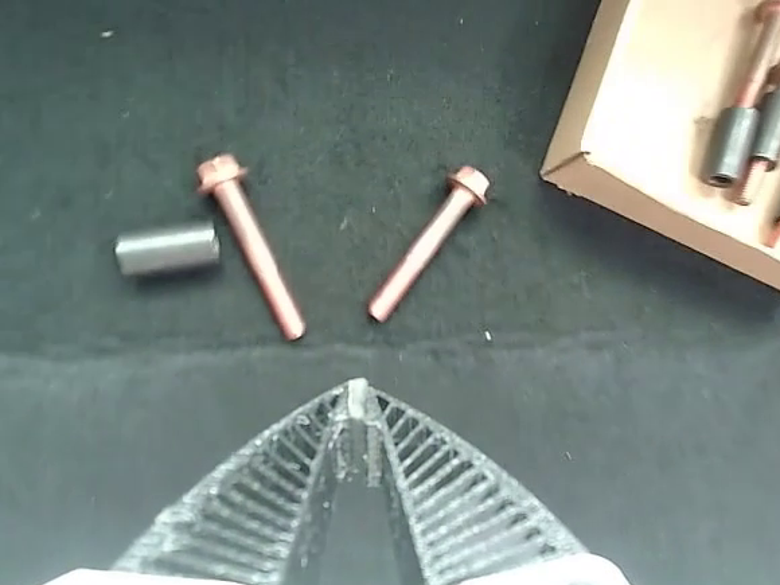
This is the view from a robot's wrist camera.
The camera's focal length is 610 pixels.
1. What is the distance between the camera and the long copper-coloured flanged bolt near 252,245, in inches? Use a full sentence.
The camera sees the long copper-coloured flanged bolt near 252,245 at a depth of 8.7in.
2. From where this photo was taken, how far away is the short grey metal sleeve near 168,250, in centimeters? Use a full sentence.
In this image, the depth of the short grey metal sleeve near 168,250 is roughly 21.7cm.
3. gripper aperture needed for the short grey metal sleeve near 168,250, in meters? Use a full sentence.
The short grey metal sleeve near 168,250 is approximately 0.015m in width.
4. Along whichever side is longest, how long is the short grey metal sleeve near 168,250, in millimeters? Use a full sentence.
Physically, the short grey metal sleeve near 168,250 is about 35mm in length.
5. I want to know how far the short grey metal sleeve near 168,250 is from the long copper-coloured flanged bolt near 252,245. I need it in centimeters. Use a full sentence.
A string stretched from the short grey metal sleeve near 168,250 to the long copper-coloured flanged bolt near 252,245 would measure 2.9cm.
